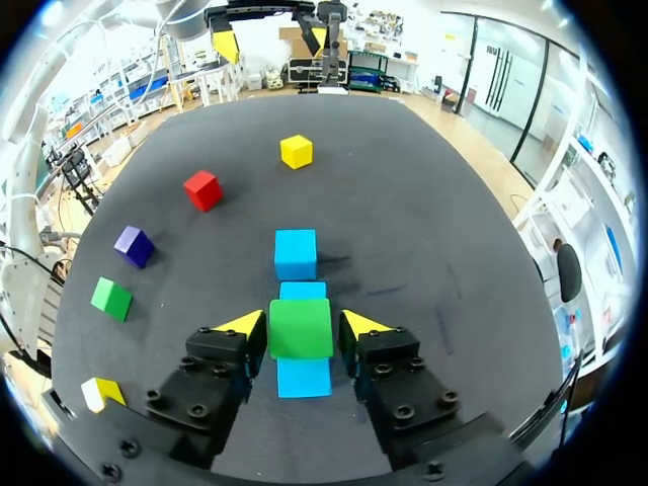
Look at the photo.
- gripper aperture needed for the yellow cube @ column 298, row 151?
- It measures about 1.6 inches.
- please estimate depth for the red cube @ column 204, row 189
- 8.0 inches from the camera.
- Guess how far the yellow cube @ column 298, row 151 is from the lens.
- Around 9.7 inches.
